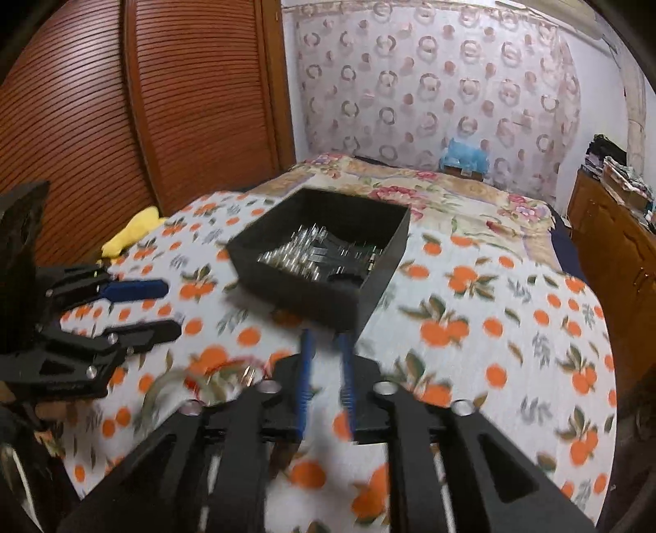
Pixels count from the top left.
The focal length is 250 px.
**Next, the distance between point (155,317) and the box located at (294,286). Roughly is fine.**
171mm

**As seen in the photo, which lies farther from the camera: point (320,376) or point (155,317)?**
point (155,317)

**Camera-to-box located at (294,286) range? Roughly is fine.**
186mm

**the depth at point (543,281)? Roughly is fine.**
213mm

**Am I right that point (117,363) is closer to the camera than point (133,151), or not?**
yes

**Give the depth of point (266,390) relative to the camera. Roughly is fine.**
74mm

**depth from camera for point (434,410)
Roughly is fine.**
70mm

